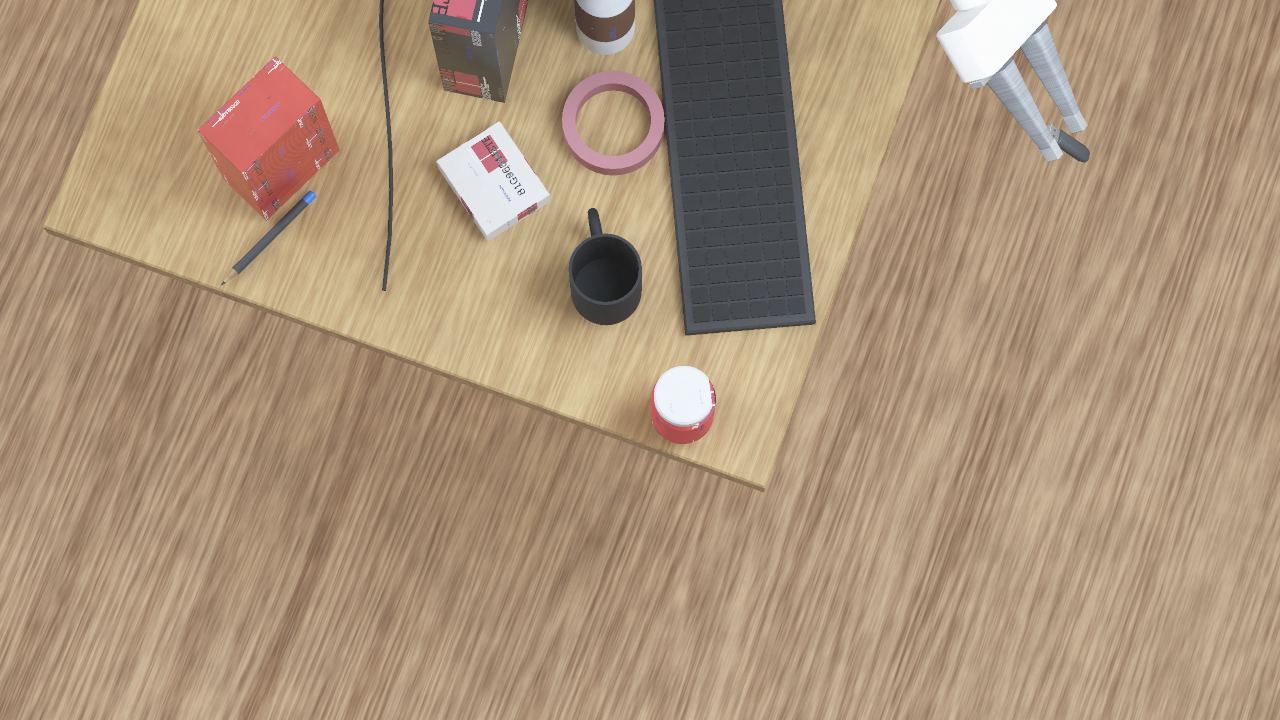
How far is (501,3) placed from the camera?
2.580 meters

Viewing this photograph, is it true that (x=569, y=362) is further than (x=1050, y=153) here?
Yes

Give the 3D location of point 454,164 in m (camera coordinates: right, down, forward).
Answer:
(-0.185, -0.195, 2.742)

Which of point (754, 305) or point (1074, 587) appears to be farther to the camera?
point (1074, 587)

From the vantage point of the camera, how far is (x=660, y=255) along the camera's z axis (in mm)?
2751

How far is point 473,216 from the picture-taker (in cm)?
273.4

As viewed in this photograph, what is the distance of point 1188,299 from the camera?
3.478m

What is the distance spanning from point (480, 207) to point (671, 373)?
0.273m

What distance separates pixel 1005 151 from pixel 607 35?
0.932 metres

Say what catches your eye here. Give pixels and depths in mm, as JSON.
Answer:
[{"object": "keyboard", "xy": [734, 165], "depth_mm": 2755}]

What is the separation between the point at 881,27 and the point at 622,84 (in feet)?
0.898

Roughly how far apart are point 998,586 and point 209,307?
3.445 feet

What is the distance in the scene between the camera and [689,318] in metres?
2.723

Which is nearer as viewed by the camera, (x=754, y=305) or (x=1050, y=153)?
(x=1050, y=153)

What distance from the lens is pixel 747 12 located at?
2.786 metres

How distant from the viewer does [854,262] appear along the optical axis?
3488mm

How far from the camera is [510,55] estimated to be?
2744mm

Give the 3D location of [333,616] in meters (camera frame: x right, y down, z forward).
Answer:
(-0.379, 0.317, 3.393)
